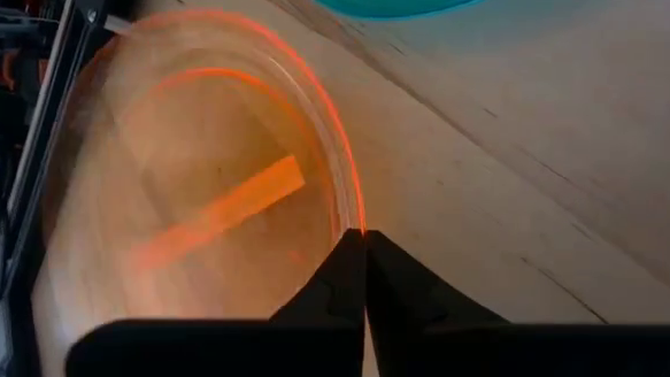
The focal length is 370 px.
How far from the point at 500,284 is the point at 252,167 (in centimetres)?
11.1

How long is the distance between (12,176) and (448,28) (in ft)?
1.370

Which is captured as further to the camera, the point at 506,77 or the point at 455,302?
the point at 506,77

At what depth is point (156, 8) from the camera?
0.749 feet

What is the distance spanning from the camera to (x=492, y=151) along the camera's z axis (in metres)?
0.092

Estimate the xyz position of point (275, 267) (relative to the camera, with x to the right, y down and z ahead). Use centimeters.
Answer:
(-2.5, 3.2, 15.3)

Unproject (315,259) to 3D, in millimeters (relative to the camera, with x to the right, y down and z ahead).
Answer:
(-7, 27, 141)

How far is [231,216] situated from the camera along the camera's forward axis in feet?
0.559

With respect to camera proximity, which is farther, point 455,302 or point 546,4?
point 546,4

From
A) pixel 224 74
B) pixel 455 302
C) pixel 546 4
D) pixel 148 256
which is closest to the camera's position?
pixel 455 302

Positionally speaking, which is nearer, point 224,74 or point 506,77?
point 506,77

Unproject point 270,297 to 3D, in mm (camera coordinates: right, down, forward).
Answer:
(-27, 45, 154)

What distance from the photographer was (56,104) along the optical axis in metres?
0.300

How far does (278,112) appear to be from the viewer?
15.4cm

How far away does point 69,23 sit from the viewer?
273mm

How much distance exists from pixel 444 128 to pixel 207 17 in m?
0.139

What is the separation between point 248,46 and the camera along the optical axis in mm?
164

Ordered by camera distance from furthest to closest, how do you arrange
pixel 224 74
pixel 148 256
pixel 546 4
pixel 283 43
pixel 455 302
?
pixel 148 256, pixel 224 74, pixel 283 43, pixel 546 4, pixel 455 302

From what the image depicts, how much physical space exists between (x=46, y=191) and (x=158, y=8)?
21.0 centimetres

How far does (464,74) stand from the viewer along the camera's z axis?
98 millimetres

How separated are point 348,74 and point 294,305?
8.6cm

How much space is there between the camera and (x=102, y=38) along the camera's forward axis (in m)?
0.264
